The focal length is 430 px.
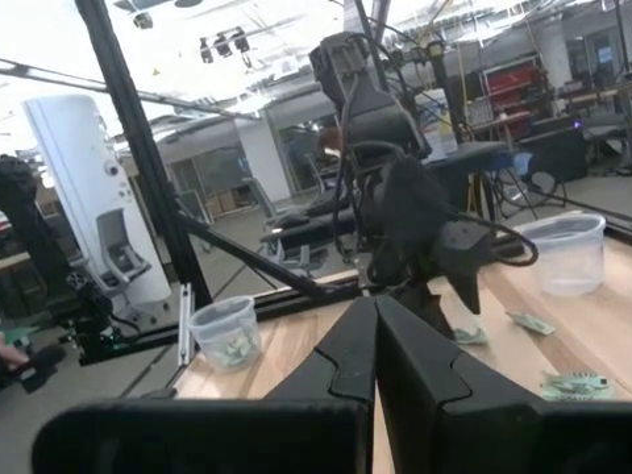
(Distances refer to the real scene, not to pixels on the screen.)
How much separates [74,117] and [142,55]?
1.138 m

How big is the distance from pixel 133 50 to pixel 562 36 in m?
4.155

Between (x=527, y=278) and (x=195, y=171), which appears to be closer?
(x=527, y=278)

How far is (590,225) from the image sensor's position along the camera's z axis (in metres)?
0.552

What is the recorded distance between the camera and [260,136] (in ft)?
15.010

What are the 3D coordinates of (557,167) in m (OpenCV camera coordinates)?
(2.153, -0.616, 3.714)

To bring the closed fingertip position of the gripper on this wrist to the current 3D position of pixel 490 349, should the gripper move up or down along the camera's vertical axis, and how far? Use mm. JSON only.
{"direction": "down", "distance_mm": 110}

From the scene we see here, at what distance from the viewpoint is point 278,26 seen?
4.381 meters

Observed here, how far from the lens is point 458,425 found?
0.053 meters

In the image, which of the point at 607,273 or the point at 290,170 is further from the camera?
the point at 290,170

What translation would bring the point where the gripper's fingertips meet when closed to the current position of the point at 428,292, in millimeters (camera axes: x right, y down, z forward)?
(109, 42, 358)

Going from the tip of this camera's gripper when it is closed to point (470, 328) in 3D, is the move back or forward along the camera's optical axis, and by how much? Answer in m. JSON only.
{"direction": "forward", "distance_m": 0.431}

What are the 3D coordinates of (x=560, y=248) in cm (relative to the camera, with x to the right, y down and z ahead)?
(31.2, 1.4, 53.1)

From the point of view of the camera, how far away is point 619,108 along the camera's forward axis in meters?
3.788

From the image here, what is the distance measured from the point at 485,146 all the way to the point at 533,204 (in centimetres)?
267.9

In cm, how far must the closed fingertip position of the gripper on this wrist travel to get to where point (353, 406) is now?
7.4

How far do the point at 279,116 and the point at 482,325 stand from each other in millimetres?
4301

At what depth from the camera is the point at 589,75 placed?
401.2 centimetres

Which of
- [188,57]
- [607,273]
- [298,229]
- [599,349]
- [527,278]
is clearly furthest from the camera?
[188,57]

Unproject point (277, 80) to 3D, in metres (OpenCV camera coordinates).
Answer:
(-0.404, -1.635, 4.509)

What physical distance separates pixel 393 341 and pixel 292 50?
4.792m

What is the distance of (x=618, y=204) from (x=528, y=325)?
3.452 m

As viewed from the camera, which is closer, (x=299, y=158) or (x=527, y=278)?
(x=527, y=278)

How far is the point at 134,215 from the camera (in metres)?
3.648

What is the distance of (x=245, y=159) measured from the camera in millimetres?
4591

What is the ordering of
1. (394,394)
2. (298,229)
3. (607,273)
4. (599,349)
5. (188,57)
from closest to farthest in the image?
(394,394) < (599,349) < (607,273) < (298,229) < (188,57)

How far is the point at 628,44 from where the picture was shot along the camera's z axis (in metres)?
3.622
